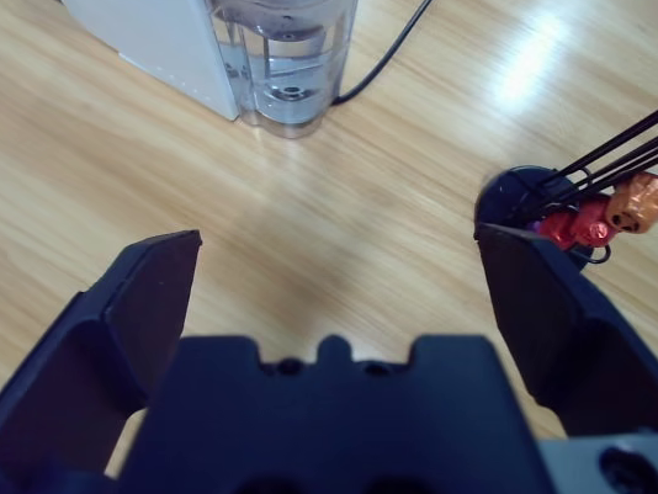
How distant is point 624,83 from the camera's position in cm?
37.6

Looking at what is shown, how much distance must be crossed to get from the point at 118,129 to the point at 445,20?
33.3cm

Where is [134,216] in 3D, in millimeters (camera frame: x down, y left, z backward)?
(-26, 162, -307)

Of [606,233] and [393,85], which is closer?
[606,233]

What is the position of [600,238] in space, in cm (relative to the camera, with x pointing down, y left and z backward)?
(-0.5, -17.1, -22.8)

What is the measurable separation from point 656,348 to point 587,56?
11.75 inches

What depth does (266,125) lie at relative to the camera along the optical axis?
0.322 meters

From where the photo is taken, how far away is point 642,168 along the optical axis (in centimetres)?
20.1

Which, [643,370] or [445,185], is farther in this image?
[445,185]

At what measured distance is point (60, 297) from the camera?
11.36 inches

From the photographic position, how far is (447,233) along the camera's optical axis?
327 mm

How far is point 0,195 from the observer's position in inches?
11.87

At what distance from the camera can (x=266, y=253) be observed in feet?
1.017

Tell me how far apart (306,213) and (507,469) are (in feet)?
0.947

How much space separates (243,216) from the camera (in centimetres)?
31.5

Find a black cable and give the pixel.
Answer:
(417, 16)

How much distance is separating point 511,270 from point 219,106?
0.939ft

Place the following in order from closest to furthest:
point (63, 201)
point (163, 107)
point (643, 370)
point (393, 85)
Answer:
point (643, 370)
point (63, 201)
point (163, 107)
point (393, 85)
